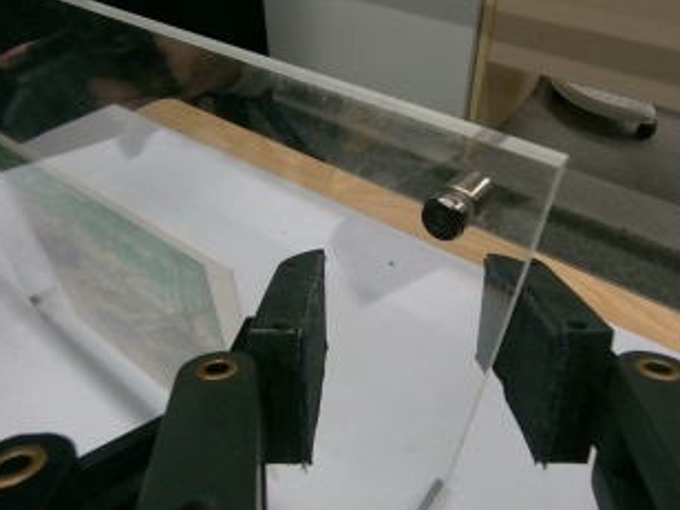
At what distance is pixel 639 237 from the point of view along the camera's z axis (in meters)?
1.229

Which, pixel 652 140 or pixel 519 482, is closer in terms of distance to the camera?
pixel 519 482

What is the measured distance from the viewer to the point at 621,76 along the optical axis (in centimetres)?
111.6

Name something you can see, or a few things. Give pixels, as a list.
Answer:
- metal stud [455,204]

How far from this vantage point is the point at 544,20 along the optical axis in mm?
1160

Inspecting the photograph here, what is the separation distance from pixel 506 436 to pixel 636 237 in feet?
3.894

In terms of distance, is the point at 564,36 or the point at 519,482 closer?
the point at 519,482

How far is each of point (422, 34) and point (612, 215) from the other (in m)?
0.737

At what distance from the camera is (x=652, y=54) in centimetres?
104.7

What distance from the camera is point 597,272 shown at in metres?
1.158

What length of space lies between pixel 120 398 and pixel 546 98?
1.845 meters

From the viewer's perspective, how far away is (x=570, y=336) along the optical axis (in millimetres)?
70

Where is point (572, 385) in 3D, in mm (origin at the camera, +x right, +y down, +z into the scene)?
(36, 20, 72)

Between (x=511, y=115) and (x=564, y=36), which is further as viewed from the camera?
(x=511, y=115)

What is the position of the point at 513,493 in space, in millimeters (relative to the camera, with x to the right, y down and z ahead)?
(94, 130, 254)

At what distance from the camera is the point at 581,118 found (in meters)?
1.650

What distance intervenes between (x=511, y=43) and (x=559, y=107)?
23.15 inches

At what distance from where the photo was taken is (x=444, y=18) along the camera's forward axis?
1283mm
